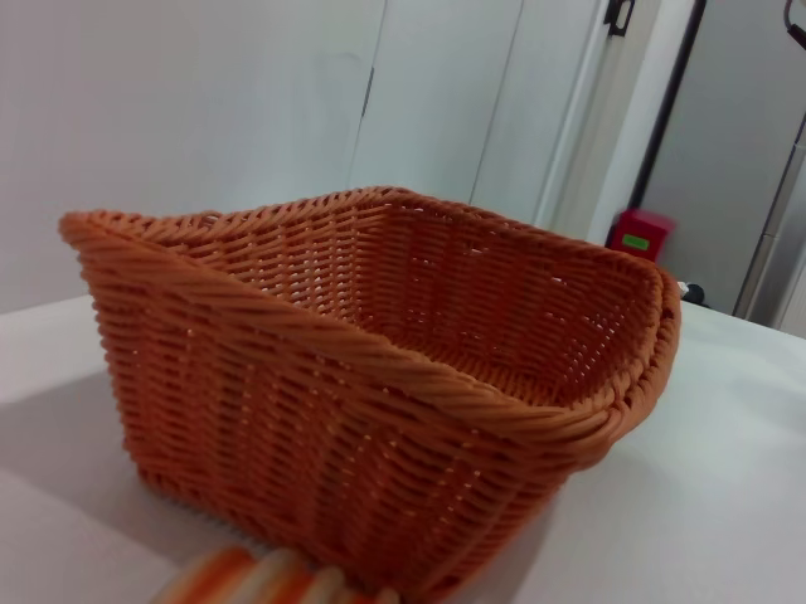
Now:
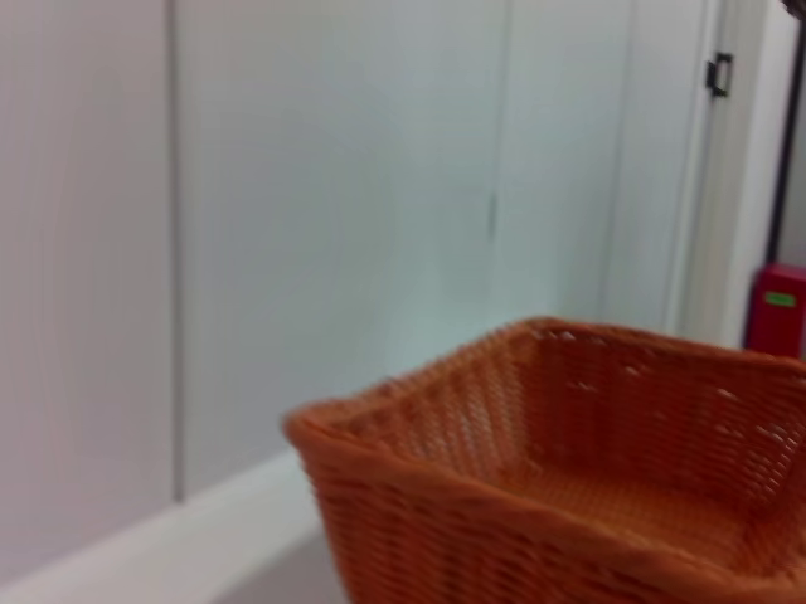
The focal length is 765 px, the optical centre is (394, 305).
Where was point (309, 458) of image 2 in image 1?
[86, 260]
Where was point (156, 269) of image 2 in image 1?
out of view
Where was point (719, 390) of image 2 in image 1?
[553, 278]
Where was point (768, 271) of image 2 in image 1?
[630, 215]
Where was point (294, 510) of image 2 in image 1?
[94, 347]
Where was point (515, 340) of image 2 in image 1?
[363, 204]
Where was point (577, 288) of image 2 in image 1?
[446, 189]
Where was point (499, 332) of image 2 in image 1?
[347, 193]
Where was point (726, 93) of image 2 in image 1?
[622, 33]
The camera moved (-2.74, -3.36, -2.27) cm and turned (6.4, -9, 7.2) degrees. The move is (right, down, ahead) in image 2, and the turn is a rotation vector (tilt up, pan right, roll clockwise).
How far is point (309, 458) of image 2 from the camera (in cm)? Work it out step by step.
In image 1: (86, 260)
Lens distortion: small
With the camera's turn undone = (86, 260) rotated by (-6.4, 9, -7.2) degrees = (220, 375)
Shift in x = 220 − 309 = -89 px
Pixels from centre = 220 − 394 = -174 px
Depth = (focal length × move right − pixels from centre × move ahead) ÷ shift = (765 × (-2.74) − (-174) × (-2.27)) ÷ (-89) = (-2096.1 − 394.98) ÷ (-89) = -2491.08 ÷ (-89) = 28.0 cm
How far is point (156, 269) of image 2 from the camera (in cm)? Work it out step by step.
In image 1: out of view, so can't triangulate
Depth ≈ 39.4 cm
